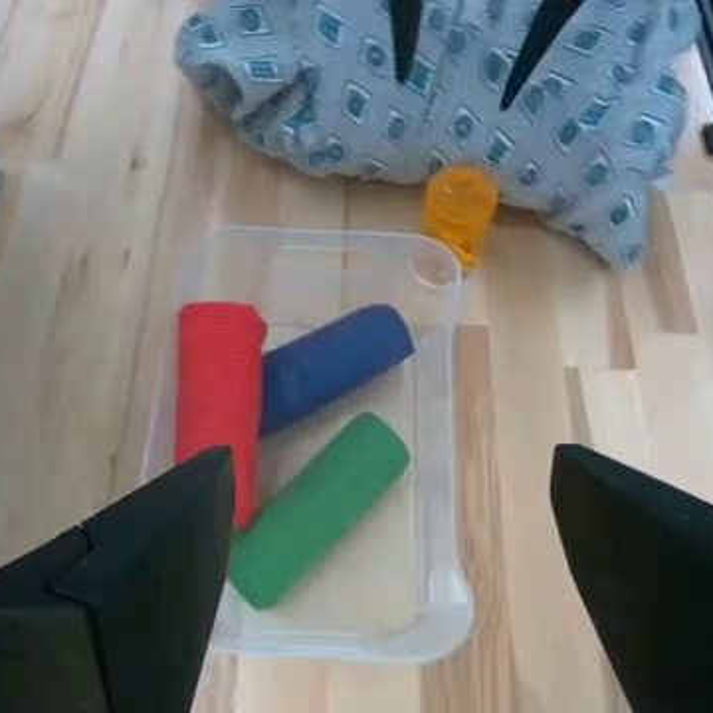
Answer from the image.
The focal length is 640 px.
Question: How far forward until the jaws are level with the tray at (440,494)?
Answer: 8 inches along the approach axis.

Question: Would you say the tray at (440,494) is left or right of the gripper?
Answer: Right, no doubt.

